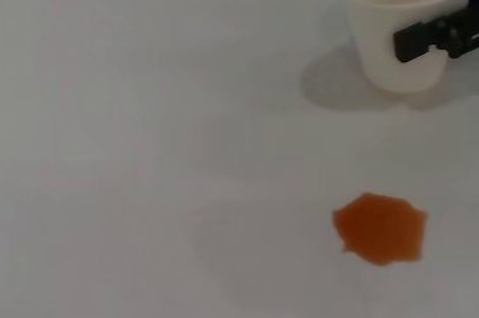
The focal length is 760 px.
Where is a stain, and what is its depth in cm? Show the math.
Location: (378, 229)
Edge pixels: (334, 224), (423, 235)
Size in pixels = sqrt((423 - 334)^2 + (235 - 224)^2) = 90 px
Actual size ≈ 4.7 cm
Distance from the camera = focal length * actual size / size in pixels = 760 * 4.7 / 90 = 39.7 cm
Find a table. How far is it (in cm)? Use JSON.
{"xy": [95, 209], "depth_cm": 40.6}
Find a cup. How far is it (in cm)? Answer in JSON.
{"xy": [408, 6], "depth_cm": 40.7}
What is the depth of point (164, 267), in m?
0.38
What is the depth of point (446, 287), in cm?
37.4
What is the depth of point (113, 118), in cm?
45.7
